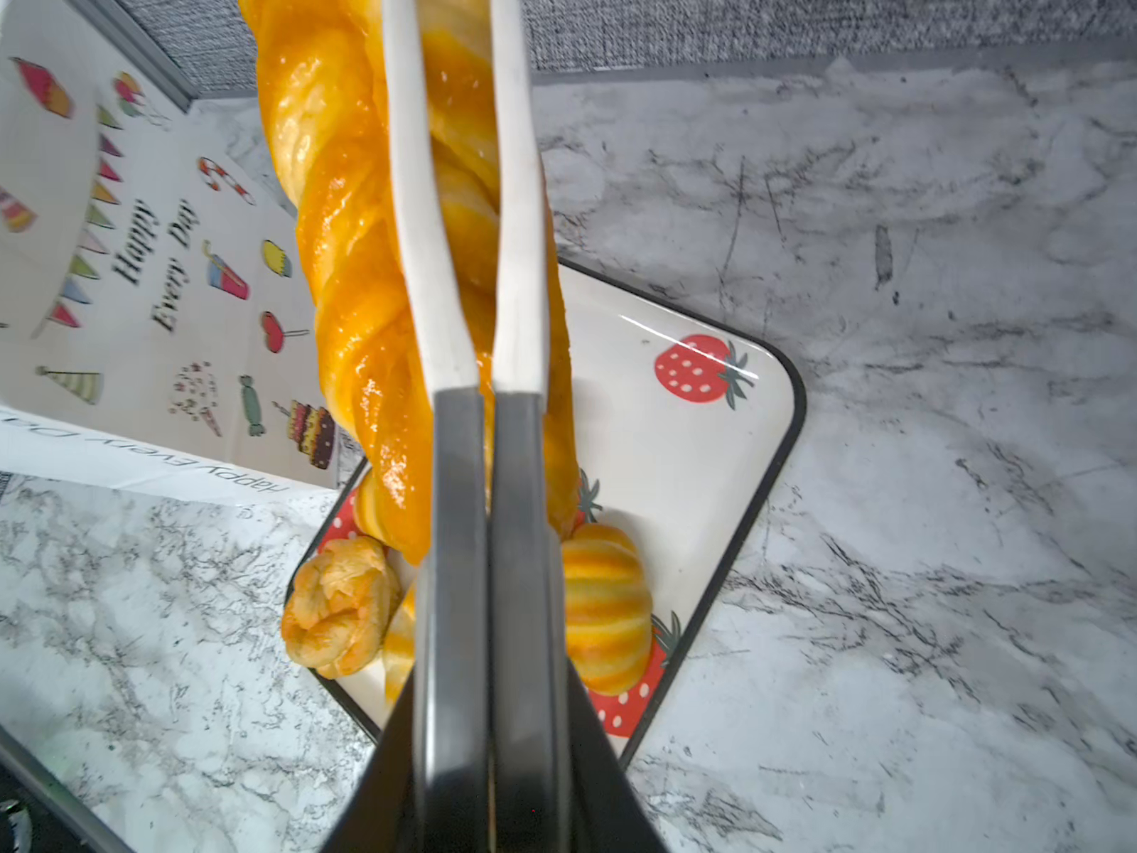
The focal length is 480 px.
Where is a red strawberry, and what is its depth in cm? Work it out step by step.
Pixel: (701, 371)
Opposite edges: (699, 402), (709, 336)
Size in the image = √((709 - 699)² + (402 - 336)²) = 67 px
Actual size ≈ 4.4 cm
Distance = focal length · actual size / size in the image = 480 · 4.4 / 67 = 31.5 cm
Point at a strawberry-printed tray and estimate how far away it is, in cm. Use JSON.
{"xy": [687, 428], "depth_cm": 33.2}
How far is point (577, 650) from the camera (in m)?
0.28
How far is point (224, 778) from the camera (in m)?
0.37
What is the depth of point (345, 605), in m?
0.33
